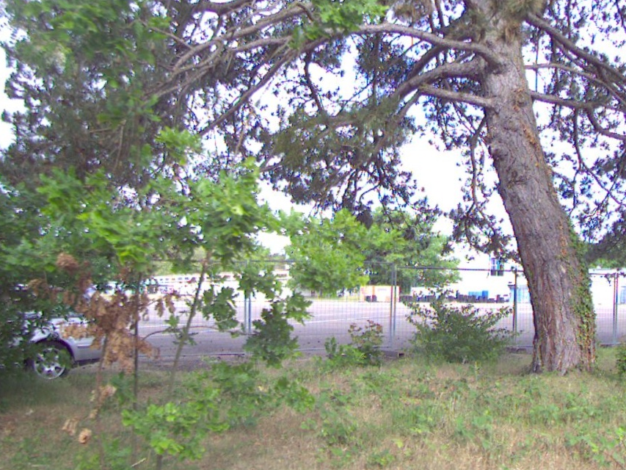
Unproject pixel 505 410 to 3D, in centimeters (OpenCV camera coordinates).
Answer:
(175, 152, 644)

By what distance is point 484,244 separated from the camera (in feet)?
53.4

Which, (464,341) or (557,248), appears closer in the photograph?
(557,248)

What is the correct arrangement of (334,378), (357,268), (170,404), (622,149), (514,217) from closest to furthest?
(357,268) → (170,404) → (334,378) → (514,217) → (622,149)

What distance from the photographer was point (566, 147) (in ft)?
45.5

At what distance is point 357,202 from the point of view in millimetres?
16540

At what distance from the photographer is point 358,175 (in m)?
17.8

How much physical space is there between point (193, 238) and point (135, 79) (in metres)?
0.91

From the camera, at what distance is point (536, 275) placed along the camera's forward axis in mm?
9845

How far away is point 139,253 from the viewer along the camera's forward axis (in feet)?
12.8

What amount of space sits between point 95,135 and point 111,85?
408 cm

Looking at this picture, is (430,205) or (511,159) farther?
(430,205)

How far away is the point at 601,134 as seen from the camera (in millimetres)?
13990

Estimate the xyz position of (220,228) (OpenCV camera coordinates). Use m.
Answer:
(-0.43, -0.03, 3.41)

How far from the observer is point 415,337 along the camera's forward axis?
503 inches

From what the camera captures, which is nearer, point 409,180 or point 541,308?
point 541,308

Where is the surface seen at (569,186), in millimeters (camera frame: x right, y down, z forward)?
(5182, -917, 14628)

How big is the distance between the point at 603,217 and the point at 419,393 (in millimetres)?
9490

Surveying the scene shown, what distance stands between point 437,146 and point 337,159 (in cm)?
271

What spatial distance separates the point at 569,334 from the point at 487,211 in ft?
19.0

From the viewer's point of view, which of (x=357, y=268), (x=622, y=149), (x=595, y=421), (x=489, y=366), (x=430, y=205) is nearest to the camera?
(x=357, y=268)

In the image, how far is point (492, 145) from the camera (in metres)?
10.4

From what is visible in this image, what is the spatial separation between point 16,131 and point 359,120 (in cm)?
444
